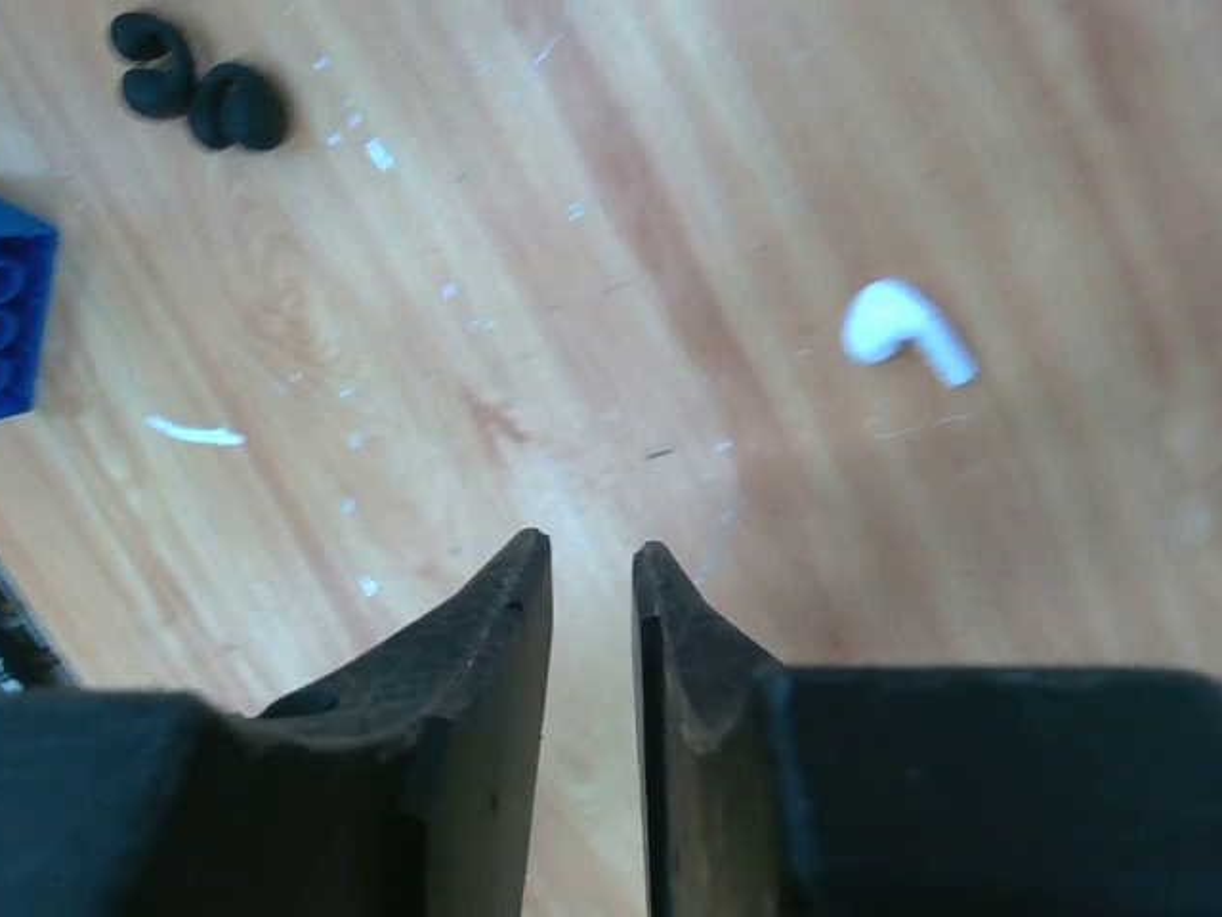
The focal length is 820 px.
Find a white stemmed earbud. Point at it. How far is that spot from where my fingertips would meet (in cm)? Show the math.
Where the fingertips would meet: at (589, 553), depth ≈ 14.9 cm
White stemmed earbud: at (890, 316), depth ≈ 18.9 cm
Forward = object depth - fingertip depth = 18.9 - 14.9 = 4.0 cm
Right of the fingertips ≈ 6.8 cm
Down from the fingertips ≈ -5.0 cm
Total distance = √(forward² + right² + down²) = √(4.0² + 6.8² + (-5.0)²) = 9.3 cm
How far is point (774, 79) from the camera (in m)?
0.182
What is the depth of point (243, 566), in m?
0.263
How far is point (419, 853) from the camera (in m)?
0.071
